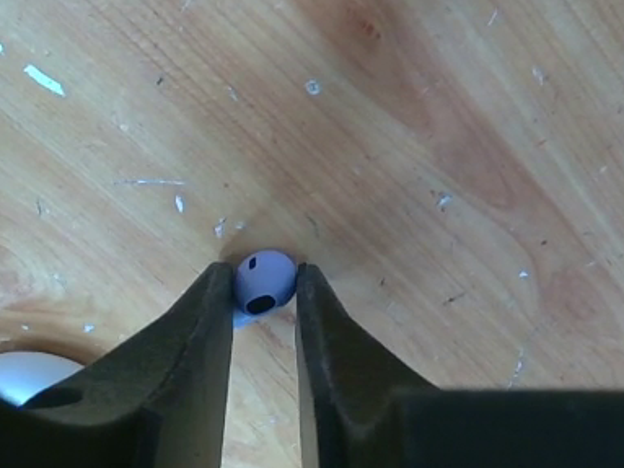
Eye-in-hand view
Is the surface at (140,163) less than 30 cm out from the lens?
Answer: yes
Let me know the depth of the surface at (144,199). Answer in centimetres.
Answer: Around 14.0 cm.
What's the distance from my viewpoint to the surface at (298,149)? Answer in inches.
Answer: 5.3 in or so.
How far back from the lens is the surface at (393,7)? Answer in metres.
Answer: Maybe 0.118 m.
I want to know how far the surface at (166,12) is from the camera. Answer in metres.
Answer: The camera is 0.117 m from the surface at (166,12).
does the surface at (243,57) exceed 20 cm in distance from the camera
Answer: no
